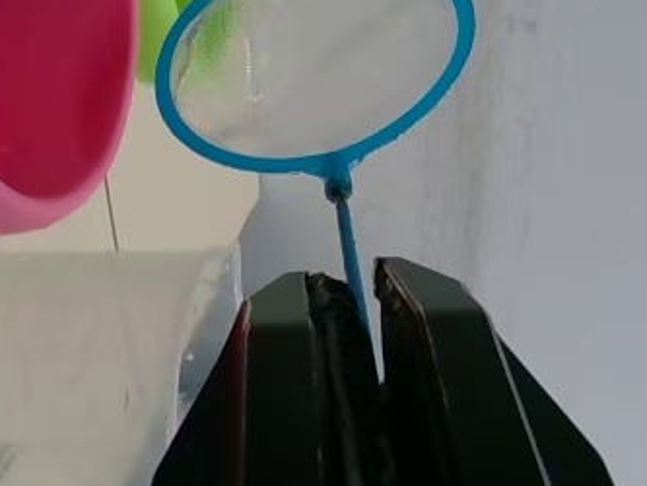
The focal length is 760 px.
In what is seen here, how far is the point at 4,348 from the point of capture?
0.212m

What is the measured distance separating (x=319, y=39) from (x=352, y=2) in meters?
0.013

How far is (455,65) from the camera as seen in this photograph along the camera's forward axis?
0.579ft

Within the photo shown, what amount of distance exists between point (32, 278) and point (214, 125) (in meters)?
0.082

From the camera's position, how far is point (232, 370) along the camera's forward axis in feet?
0.229

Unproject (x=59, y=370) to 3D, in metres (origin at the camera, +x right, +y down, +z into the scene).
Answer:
(-0.073, 0.035, 0.208)

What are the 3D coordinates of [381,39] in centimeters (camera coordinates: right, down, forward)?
(1.4, -4.8, 17.9)

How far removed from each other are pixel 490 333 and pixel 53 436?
17.0 centimetres

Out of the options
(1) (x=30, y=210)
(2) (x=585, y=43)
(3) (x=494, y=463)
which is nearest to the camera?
(3) (x=494, y=463)

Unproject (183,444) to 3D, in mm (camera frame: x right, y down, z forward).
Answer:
(-12, 17, 65)

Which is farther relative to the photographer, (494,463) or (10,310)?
(10,310)

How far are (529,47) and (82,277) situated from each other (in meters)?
0.536

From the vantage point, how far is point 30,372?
0.689 ft

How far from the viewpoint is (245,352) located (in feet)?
0.232

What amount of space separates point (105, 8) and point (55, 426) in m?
0.114

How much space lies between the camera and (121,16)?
19.3cm

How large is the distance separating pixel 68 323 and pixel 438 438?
0.548ft

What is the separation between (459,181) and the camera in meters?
0.722

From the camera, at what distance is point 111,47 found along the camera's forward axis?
194 mm

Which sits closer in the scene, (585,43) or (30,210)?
(30,210)

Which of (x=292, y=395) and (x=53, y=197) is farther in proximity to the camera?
(x=53, y=197)

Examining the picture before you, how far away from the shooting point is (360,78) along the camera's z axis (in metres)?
0.176

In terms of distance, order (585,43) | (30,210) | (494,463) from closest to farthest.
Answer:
1. (494,463)
2. (30,210)
3. (585,43)
